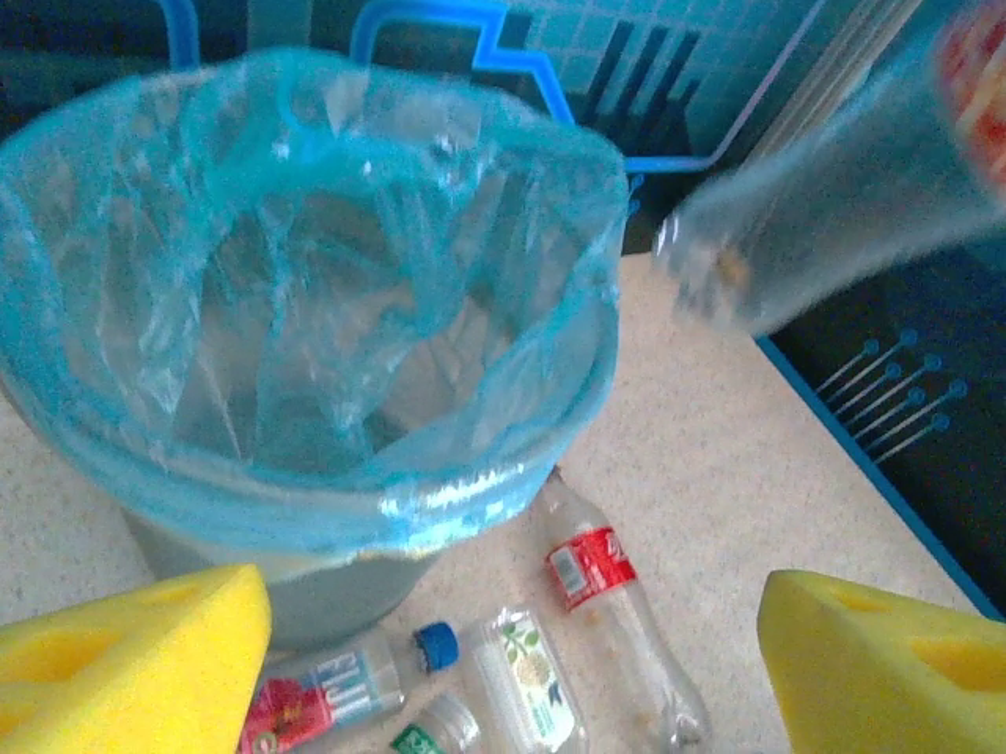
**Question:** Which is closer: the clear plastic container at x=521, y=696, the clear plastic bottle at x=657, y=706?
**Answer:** The clear plastic container.

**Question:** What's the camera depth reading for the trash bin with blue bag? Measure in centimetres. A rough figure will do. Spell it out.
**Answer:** Thirty-eight centimetres.

